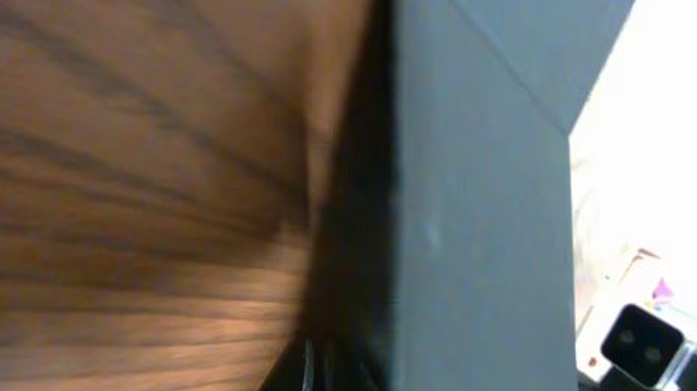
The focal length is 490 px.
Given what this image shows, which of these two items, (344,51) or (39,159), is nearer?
(39,159)

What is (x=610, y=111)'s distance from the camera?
1.073 feet

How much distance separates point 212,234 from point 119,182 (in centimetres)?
2.4

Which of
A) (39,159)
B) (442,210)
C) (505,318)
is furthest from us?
(505,318)

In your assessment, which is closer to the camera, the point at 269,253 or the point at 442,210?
the point at 269,253

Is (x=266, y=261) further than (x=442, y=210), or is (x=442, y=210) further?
(x=442, y=210)

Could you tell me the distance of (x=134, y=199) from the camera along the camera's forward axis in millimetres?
78

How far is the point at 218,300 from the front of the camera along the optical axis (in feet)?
0.34

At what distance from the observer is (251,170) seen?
0.315 feet

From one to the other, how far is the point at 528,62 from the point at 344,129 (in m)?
0.10

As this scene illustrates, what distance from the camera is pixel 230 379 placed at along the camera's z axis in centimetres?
12.1

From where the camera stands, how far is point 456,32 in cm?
13.5

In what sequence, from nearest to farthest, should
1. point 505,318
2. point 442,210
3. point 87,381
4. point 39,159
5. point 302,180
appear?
point 39,159, point 87,381, point 302,180, point 442,210, point 505,318

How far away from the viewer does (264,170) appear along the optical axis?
0.10 m

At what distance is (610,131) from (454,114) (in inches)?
9.84

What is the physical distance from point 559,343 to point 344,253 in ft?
0.54

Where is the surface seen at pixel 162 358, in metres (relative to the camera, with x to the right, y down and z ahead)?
(-0.039, 0.034, 0.099)

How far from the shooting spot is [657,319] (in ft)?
1.03

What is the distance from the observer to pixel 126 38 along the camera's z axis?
0.07m

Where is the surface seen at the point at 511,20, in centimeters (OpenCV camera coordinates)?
(5.2, -5.6, 16.0)

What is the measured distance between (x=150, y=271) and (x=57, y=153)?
30mm

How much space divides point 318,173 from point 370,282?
2.02 inches

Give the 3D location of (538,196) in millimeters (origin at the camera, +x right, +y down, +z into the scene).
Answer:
(90, 1, 237)
